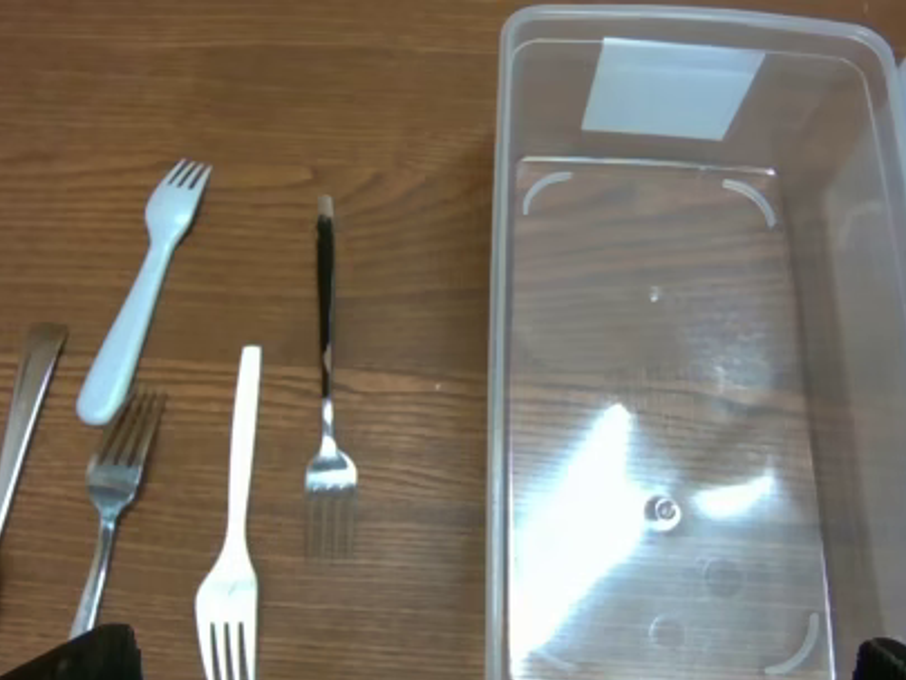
Q: how far are the fingertips from the white plastic utensil at x=175, y=197 (cm)? Return JSON.
Answer:
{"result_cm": 37.9}
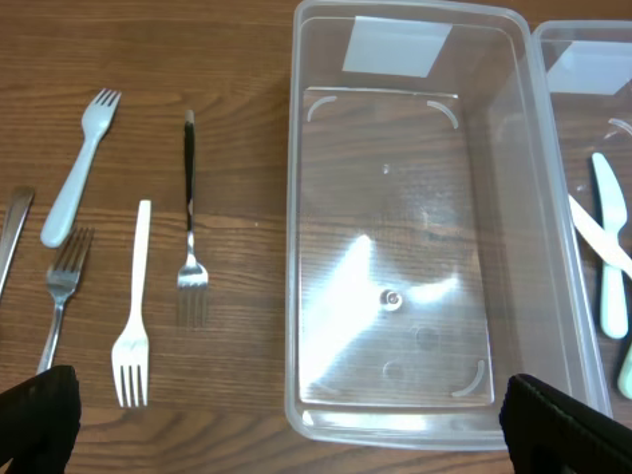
Q: how far are the fingertips from the white knife at x=615, y=213 (cm)? Return JSON.
Answer:
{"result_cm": 41.8}
